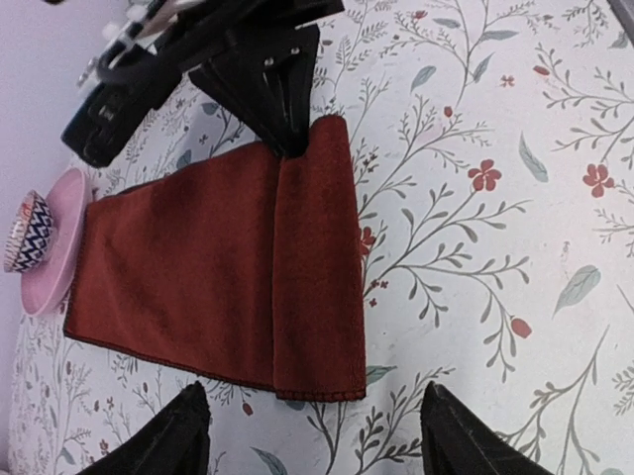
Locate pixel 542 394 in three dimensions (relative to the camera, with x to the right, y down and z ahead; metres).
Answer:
(0.099, 0.070, 0.112)

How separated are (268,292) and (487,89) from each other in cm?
17.4

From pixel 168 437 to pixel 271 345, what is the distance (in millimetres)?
102

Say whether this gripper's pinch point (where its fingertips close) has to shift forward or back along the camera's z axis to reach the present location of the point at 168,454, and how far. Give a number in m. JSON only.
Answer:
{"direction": "back", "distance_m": 0.031}

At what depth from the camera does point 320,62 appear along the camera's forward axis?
245 millimetres

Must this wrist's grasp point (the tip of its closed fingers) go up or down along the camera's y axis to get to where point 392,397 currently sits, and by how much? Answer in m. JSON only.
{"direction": "down", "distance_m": 0.025}

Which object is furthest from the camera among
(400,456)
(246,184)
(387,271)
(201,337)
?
(246,184)

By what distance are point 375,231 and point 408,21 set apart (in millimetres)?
174

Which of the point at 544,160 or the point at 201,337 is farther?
the point at 201,337

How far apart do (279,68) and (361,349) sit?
6.46 inches

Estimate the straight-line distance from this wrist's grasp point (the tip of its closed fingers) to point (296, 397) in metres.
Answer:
0.059

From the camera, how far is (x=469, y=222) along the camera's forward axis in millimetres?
154

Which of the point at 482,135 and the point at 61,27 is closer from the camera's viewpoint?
the point at 482,135

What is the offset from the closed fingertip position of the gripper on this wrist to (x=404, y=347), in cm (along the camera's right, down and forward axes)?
(4.2, 0.2, 5.4)

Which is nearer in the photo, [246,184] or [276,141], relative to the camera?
[276,141]

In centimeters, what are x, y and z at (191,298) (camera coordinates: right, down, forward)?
(-7.7, 4.2, 20.1)

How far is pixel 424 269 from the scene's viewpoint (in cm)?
15.7

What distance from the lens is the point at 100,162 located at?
0.111m

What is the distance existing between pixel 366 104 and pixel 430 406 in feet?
0.597

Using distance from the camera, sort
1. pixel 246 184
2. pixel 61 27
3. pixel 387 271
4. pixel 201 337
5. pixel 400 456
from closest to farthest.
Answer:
1. pixel 400 456
2. pixel 387 271
3. pixel 201 337
4. pixel 246 184
5. pixel 61 27

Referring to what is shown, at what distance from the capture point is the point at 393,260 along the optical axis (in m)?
0.165

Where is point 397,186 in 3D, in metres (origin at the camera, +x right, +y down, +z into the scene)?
(0.045, -0.025, 0.179)

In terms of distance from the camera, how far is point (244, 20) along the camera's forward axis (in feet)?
0.457

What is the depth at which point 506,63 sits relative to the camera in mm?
172

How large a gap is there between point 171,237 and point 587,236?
9.99 inches

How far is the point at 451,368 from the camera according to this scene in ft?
0.442

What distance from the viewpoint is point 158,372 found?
0.689 feet
